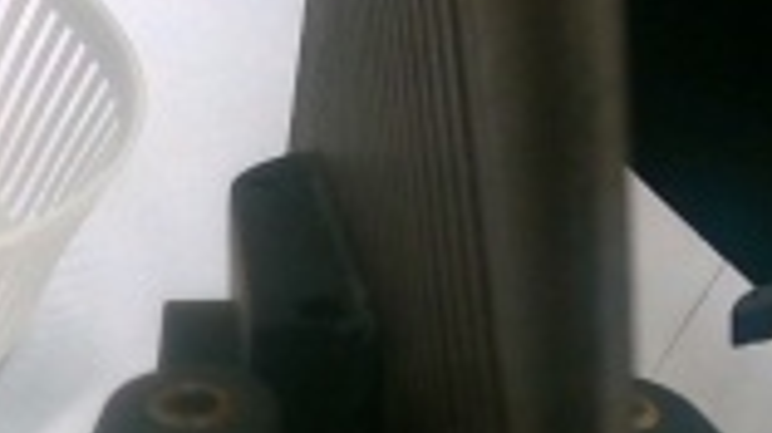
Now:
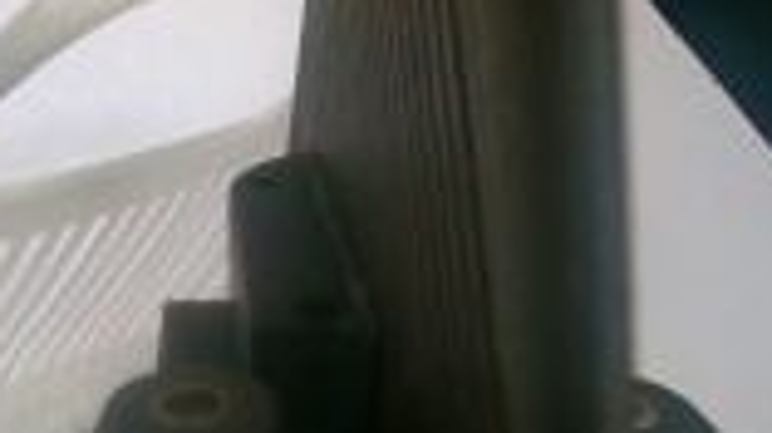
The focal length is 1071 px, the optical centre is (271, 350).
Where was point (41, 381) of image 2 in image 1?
out of view
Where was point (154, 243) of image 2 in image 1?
out of view
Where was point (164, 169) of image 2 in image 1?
out of view
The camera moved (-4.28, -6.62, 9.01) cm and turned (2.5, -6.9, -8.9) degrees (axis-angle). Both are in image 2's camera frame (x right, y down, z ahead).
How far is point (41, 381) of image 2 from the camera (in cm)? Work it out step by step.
Same point in image 1: out of view, so can't triangulate
Estimated depth: about 24.7 cm
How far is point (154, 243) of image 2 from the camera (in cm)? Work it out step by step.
Same point in image 1: out of view, so can't triangulate
Estimated depth: about 21.7 cm
